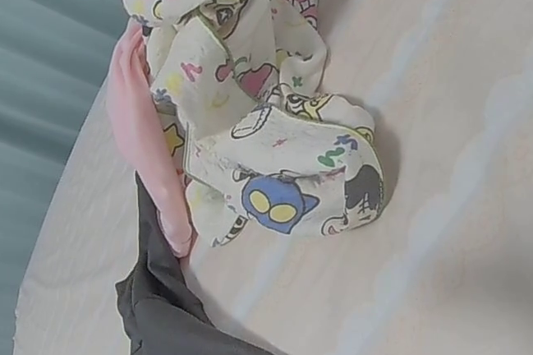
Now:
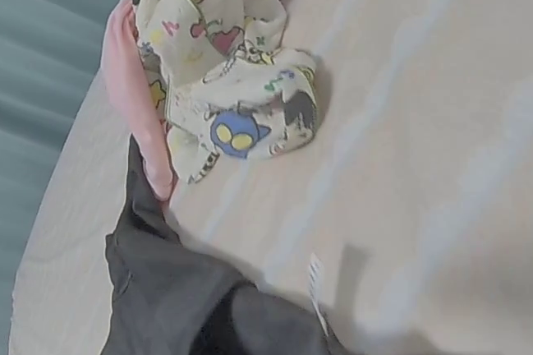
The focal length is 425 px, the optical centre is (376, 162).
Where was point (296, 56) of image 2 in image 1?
[349, 109]
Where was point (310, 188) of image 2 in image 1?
[378, 283]
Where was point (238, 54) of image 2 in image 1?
[273, 101]
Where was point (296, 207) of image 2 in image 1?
[359, 304]
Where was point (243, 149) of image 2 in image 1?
[284, 222]
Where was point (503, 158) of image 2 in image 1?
out of view
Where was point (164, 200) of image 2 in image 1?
[182, 257]
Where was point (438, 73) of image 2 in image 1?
out of view
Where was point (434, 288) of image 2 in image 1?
out of view
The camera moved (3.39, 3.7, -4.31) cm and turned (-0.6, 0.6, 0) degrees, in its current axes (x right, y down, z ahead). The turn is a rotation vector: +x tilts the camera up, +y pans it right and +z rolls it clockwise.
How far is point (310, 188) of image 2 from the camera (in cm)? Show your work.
Match in image 1: (378, 283)
Lens distortion: small
Without the rotation = (378, 283) rotated by (0.6, -0.6, 0) degrees = (374, 278)
Disparity in y = 278 − 188 = 90 px
Pixels from centre = 278 − 162 = 116 px
Depth = (focal length × move down − pixels from centre × move ahead) / disparity = (425 × 3.7 − 116 × (-4.31)) / 90 = (1572.5 − (-499.96)) / 90 = 2072.46 / 90 = 23.0 cm
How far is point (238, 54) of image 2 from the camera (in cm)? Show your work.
Match in image 1: (273, 101)
Lens distortion: too large to triangulate
Estimated depth ≈ 28.4 cm
